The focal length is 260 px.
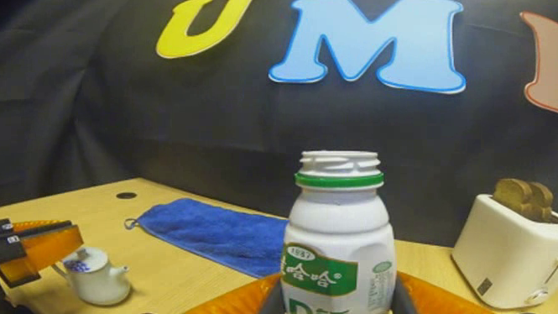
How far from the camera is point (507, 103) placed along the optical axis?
0.991ft

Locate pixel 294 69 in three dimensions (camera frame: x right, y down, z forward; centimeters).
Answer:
(2.4, -19.1, 45.6)

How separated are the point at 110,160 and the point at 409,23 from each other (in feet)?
2.925

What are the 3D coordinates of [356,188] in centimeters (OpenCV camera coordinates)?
(3.1, 1.4, 10.0)

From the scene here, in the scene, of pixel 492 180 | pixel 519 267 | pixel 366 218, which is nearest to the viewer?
pixel 366 218

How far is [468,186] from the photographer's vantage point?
36.2 cm

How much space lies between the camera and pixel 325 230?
0.098 metres

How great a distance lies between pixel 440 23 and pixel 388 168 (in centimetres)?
34.9

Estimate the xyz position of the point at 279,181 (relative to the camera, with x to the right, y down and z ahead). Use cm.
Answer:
(0.0, 5.7, 51.7)

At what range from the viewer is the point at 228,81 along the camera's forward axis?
1.704 ft

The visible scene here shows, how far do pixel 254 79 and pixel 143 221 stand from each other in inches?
14.82

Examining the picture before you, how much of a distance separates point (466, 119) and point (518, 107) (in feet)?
0.417

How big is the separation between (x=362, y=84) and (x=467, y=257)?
37.9 cm

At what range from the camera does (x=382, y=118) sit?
0.411 m

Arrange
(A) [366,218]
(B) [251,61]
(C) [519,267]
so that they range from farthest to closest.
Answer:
(B) [251,61], (C) [519,267], (A) [366,218]

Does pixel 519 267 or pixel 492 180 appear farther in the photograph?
pixel 492 180

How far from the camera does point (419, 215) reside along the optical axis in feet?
1.355

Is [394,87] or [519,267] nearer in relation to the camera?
[519,267]

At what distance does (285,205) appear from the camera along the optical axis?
1.714ft

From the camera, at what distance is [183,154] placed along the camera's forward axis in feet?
2.042

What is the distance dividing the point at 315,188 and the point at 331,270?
0.132ft

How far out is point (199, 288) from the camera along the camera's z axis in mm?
274
